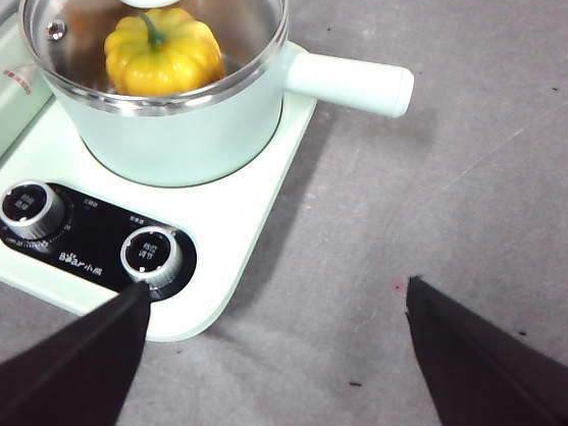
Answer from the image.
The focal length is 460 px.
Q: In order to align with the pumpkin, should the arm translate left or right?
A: Left.
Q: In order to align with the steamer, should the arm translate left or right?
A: Left.
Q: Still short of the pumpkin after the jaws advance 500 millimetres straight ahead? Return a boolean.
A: False
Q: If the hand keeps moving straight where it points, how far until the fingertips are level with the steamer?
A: 156 millimetres.
